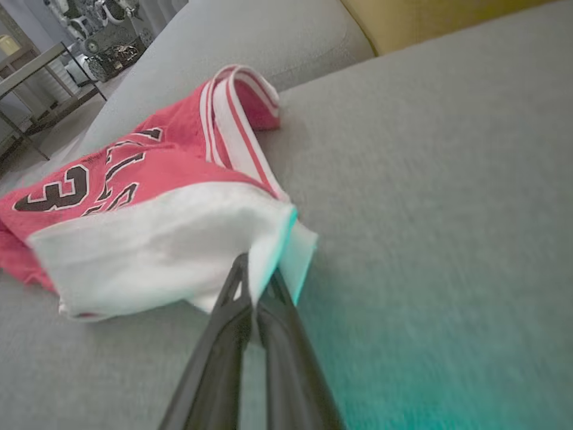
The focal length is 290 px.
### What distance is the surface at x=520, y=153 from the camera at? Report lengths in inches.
About 5.6 inches from the camera.

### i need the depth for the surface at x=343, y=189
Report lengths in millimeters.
Close to 159 millimeters.

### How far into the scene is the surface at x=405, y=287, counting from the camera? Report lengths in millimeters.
Around 115 millimeters.

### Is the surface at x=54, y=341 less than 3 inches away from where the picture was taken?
No.

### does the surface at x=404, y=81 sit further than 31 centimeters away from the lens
No.

